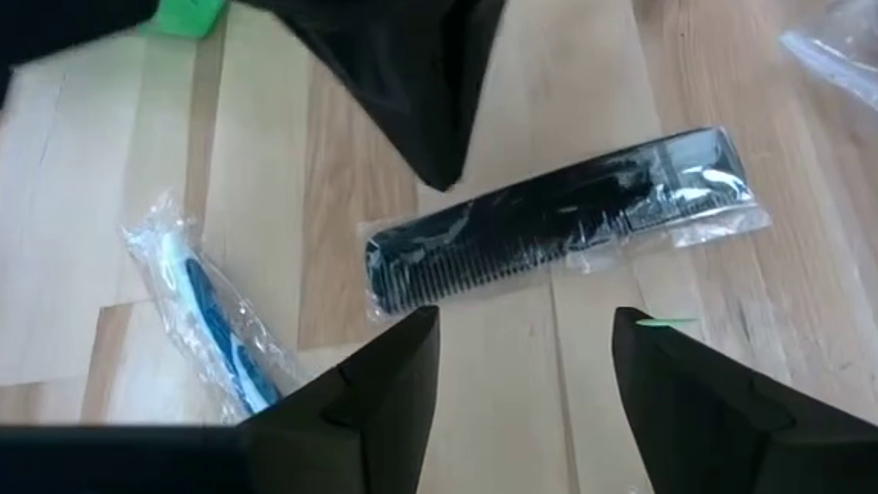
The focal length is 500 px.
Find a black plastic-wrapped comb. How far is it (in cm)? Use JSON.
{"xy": [665, 183], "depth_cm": 16.2}
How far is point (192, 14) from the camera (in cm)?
22.1
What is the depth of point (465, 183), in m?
0.179
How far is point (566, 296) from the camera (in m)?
0.158
